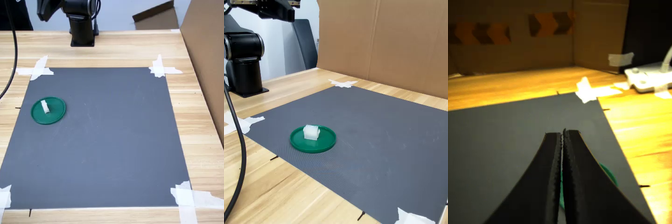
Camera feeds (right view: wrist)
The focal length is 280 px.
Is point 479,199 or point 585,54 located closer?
point 479,199

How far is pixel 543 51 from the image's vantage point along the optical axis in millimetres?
521

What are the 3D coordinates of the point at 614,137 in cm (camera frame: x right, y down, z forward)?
(7.9, 3.6, 40.8)

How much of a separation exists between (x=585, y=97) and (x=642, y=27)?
0.467ft

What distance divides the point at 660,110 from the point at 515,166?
239 mm

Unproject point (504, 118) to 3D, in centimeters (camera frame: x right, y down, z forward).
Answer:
(-8.6, 1.0, 43.9)

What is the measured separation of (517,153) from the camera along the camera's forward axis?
0.387 m

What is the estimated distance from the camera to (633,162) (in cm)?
37.4

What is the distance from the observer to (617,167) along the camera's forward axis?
369 millimetres

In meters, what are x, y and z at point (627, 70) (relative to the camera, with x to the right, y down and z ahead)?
(0.122, -0.075, 0.509)

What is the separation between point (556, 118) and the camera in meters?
0.436

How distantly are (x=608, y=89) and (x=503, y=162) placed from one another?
222 millimetres

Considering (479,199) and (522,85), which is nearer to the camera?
(479,199)

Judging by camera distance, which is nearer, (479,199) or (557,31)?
(479,199)

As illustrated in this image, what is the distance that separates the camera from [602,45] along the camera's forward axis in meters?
0.490

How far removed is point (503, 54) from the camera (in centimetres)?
51.6

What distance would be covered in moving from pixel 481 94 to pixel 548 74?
12.8 cm

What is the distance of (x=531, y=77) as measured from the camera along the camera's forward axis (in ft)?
1.718

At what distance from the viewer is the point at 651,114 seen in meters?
0.441

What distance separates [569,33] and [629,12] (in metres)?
0.116

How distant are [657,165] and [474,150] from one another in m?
0.247
